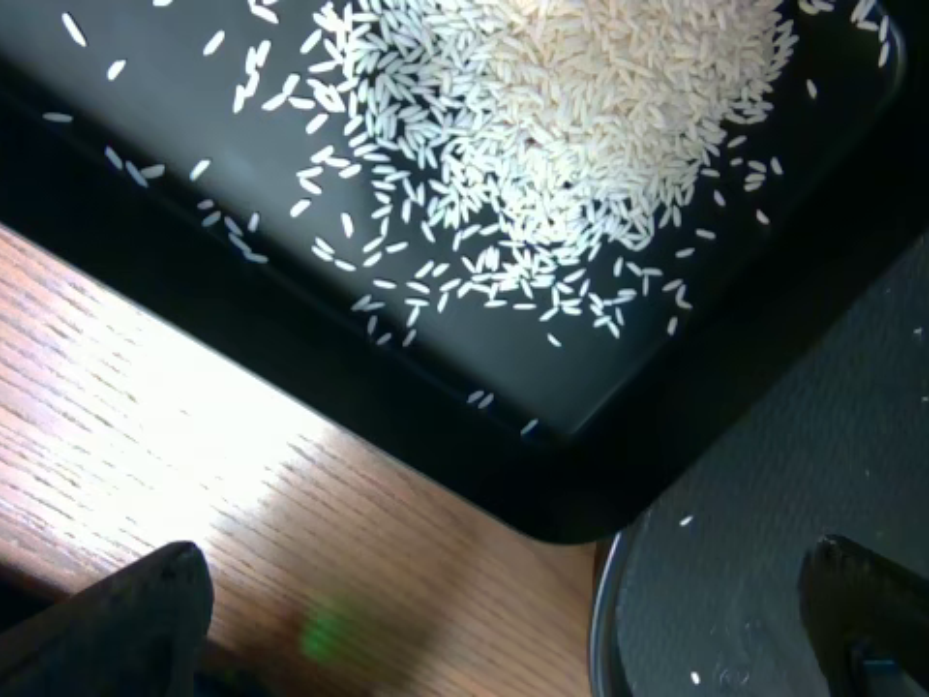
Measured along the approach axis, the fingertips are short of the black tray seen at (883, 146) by 4.8 in.
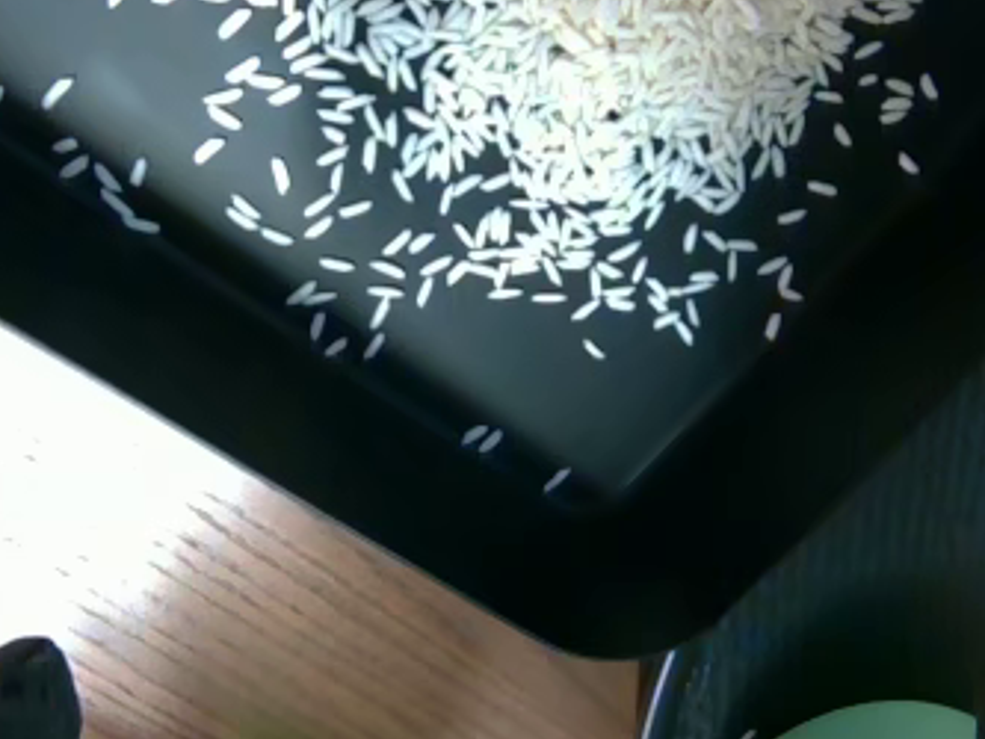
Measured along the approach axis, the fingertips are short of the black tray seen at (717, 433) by 4.4 in.
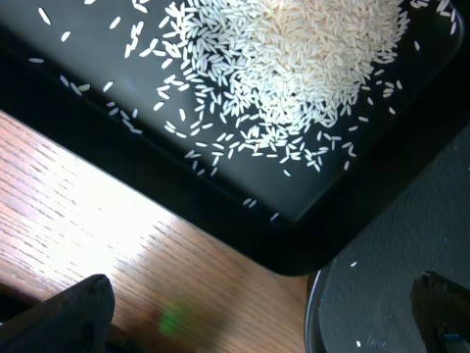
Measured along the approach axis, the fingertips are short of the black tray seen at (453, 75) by 4.8 in.
